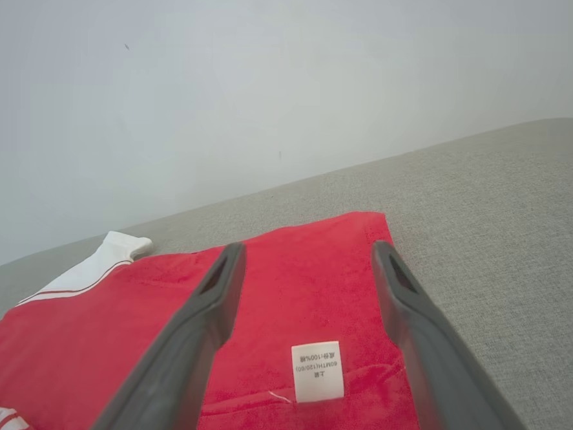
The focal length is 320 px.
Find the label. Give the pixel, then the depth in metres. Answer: (316, 370), 0.153 m
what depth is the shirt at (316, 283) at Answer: approximately 0.226 m
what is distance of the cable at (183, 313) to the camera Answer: not in this picture
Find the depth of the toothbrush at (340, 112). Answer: not found
